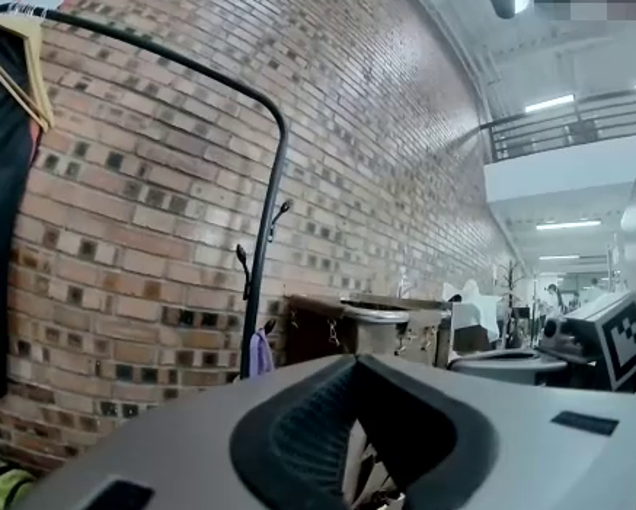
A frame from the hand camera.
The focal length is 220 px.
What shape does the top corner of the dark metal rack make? It bends in a smooth, rounded curve.
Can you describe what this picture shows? A wide-angle view from a gripper shows a large indoor space with a tall brick wall, a dark metal clothes rack, bins and equipment, and a railed upper level in the background.
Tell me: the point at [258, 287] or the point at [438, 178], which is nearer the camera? the point at [258, 287]
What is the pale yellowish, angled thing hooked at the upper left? It is a clothes hanger.
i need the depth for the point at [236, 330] about 68.6 cm
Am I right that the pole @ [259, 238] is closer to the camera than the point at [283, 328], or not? yes
